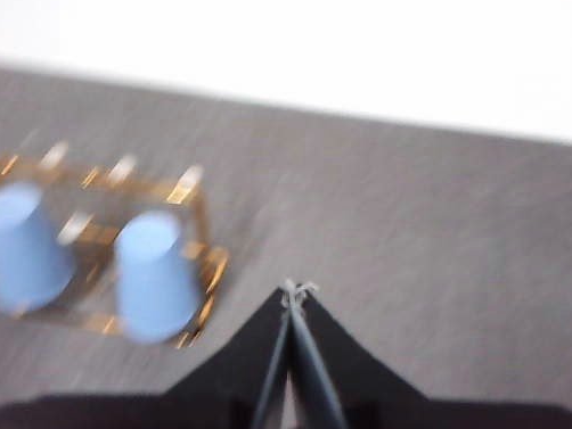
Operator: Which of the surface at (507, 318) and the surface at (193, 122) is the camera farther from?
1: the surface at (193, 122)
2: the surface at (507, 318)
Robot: 1
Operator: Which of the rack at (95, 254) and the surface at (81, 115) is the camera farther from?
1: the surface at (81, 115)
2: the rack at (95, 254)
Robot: 1
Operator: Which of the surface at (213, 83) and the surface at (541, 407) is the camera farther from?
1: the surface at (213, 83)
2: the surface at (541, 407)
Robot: 1
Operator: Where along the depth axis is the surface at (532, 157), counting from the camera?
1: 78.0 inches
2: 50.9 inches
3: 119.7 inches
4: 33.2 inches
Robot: 4
